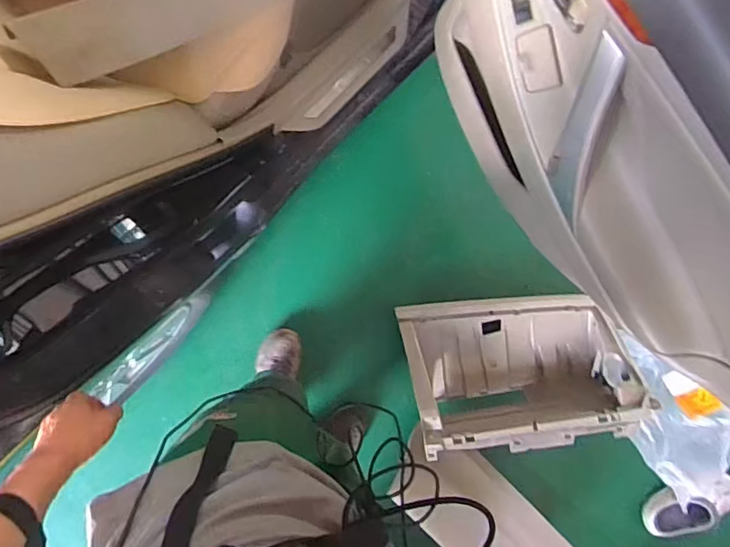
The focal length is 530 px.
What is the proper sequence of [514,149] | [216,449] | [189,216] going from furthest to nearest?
[189,216] → [514,149] → [216,449]

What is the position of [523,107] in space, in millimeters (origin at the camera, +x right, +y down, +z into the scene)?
(232, -246, 776)

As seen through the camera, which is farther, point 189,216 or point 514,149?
point 189,216

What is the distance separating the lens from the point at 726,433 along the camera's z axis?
158.7 centimetres

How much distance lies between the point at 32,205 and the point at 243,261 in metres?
0.787

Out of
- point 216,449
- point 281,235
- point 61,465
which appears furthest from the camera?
point 281,235

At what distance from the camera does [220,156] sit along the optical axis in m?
0.945

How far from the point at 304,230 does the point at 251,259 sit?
162 mm

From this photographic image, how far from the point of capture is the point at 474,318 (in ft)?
4.659

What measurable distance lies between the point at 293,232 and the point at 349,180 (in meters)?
0.206

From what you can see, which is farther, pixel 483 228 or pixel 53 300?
pixel 483 228

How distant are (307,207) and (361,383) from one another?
504 mm

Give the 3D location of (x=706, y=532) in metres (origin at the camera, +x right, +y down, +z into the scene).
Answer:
(0.932, 0.704, 1.546)

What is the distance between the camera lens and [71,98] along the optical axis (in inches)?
29.71

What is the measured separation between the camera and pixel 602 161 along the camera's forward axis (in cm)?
76.1

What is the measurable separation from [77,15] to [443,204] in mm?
964

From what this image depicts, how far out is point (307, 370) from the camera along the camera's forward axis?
1.466m

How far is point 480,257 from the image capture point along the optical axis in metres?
1.449

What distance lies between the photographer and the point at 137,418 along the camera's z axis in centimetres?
133.6

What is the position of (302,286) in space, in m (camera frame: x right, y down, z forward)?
(-0.176, 0.033, 1.450)

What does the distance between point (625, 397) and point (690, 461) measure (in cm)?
39.3

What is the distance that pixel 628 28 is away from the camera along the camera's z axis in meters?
0.582

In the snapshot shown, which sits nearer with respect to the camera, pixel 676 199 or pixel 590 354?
pixel 676 199
